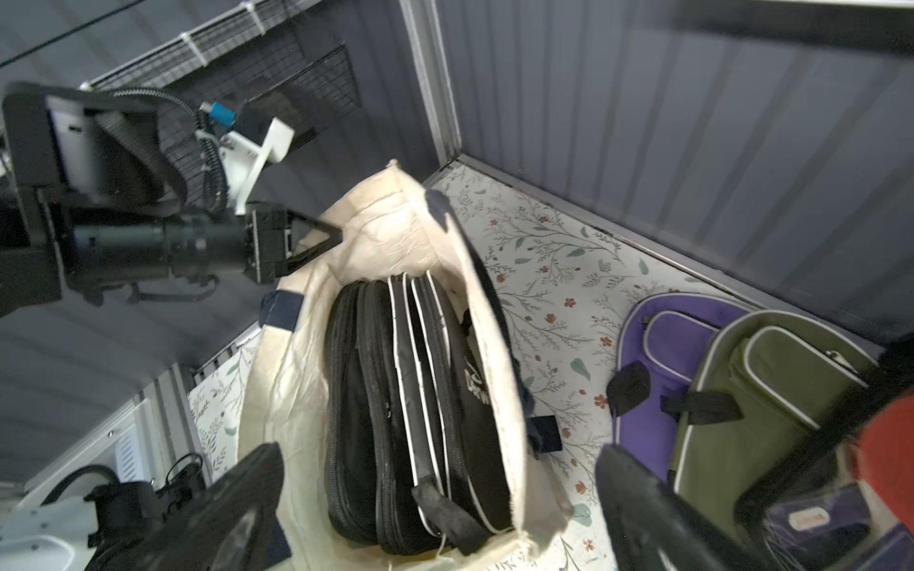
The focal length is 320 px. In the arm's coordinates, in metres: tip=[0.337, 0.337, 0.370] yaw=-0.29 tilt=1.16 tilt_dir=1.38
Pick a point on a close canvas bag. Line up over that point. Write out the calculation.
Close canvas bag: at (395, 219)
Going straight down, the gripper lands at: (513, 537)
Gap right in the image ~ -0.095 m
Gap up in the image ~ 0.282 m
Image right, in the arm's axes = (cos(yaw), sin(yaw)) = (cos(-0.29), sin(-0.29)) = (0.958, -0.286)
Image up, in the arm's axes = (-sin(yaw), cos(yaw)) = (0.286, 0.958)
Move = gap right * image right + gap up * image up = -0.095 * (0.958, -0.286) + 0.282 * (0.286, 0.958) = (-0.010, 0.297) m
New position = tip + move = (0.337, 0.337) + (-0.010, 0.297) = (0.327, 0.634) m
Distance to move = sqrt((-0.010)**2 + 0.297**2) = 0.297 m
Lined up before moving (within 0.02 m)? 0.297 >= 0.02, so no
